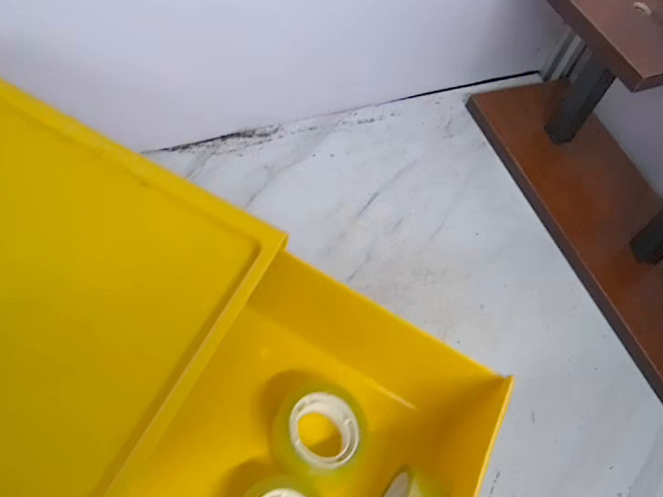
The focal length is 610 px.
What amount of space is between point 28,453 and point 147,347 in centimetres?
5.6

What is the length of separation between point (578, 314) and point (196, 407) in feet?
1.422

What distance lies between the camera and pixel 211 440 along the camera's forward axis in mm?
293

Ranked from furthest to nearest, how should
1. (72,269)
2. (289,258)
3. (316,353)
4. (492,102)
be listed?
(492,102) > (316,353) > (289,258) > (72,269)

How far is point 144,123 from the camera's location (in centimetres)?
56.9

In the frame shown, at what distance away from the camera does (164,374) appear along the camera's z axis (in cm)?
23.8

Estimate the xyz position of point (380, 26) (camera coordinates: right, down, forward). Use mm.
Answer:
(46, -195, 621)

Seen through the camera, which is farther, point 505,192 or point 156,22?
point 505,192

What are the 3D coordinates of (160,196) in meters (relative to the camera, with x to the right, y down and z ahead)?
(-0.079, -0.021, 0.286)

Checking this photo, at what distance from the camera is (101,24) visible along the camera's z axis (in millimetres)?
482

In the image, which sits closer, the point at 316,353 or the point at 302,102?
the point at 316,353

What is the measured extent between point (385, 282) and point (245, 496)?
1.070ft

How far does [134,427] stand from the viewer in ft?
0.734

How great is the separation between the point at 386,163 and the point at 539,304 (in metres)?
0.206

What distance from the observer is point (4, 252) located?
25.3 cm

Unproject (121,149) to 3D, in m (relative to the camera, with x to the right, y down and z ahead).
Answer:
(-0.098, -0.042, 0.293)

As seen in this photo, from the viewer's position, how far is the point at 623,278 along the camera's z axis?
62.3 cm

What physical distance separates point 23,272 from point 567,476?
442 millimetres

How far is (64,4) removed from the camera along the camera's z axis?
0.460m

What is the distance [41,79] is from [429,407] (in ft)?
1.247

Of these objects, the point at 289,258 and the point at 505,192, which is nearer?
the point at 289,258

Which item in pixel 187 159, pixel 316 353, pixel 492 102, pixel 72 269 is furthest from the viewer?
pixel 492 102

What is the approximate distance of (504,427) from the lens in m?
0.512
